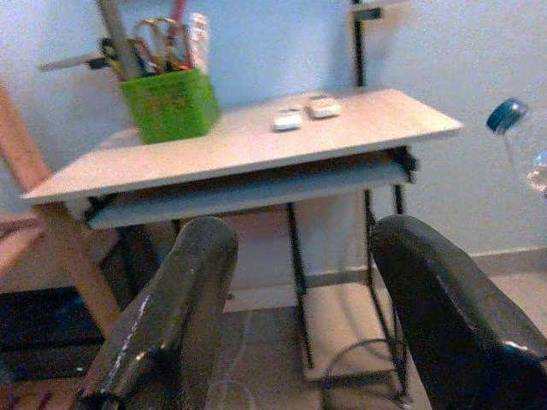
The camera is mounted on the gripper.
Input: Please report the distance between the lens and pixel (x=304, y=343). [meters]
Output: About 0.879 meters from the camera.
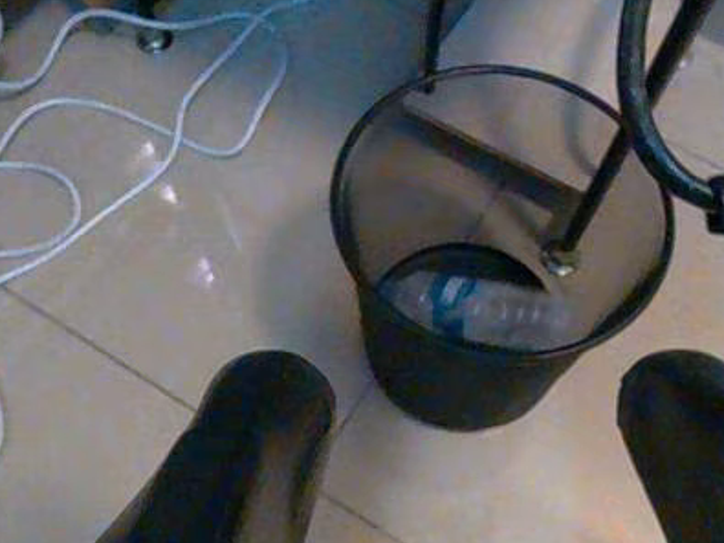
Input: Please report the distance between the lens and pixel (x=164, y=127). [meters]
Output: About 0.850 meters from the camera.
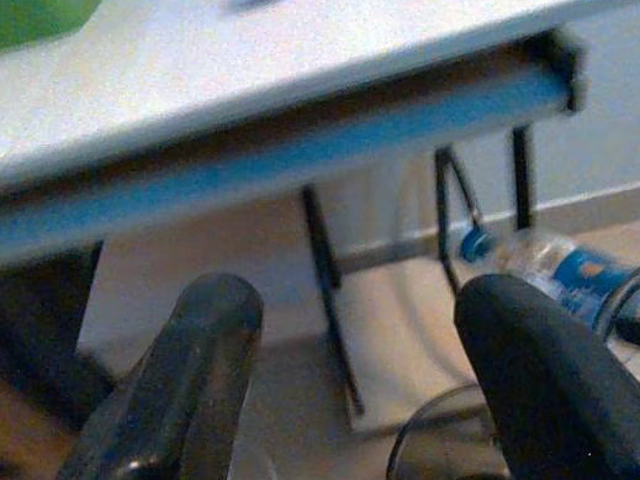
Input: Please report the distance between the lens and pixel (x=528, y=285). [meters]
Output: About 0.091 meters from the camera.
